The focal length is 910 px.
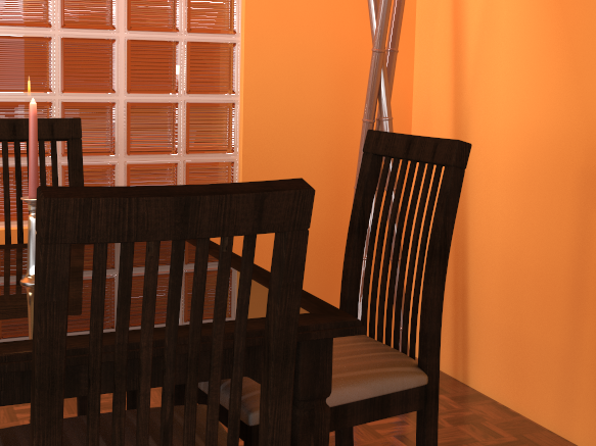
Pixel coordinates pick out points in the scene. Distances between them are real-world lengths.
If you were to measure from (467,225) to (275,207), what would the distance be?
184 cm

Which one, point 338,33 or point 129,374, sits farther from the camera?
point 338,33

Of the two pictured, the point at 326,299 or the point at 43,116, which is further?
the point at 326,299

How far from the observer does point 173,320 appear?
932mm

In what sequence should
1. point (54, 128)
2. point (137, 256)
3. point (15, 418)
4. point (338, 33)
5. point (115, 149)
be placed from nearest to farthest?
point (137, 256) < point (54, 128) < point (15, 418) < point (115, 149) < point (338, 33)

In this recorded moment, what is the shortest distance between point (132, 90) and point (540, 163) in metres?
1.13

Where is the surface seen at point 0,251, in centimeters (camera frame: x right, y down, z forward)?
(-54, 5, 164)

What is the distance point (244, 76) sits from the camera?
105 inches

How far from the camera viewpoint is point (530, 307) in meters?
2.45

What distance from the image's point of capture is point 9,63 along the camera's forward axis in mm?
2381

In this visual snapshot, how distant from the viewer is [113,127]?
8.29 ft

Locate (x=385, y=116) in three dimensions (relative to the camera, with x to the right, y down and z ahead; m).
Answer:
(0.25, -0.30, 2.54)

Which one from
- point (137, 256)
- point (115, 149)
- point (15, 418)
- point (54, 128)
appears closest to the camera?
point (137, 256)

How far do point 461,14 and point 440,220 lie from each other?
124 cm

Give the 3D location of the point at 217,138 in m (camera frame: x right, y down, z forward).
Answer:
(-0.24, -0.25, 2.67)

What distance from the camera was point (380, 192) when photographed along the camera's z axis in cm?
177

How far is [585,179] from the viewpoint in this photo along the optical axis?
2235mm

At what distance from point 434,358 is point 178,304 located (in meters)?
0.79

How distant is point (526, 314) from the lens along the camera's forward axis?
246cm

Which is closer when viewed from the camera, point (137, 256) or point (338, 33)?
point (137, 256)

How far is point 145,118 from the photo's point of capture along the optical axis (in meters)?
2.57

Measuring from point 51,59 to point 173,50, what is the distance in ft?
1.14

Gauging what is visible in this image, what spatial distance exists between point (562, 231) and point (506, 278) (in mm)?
269
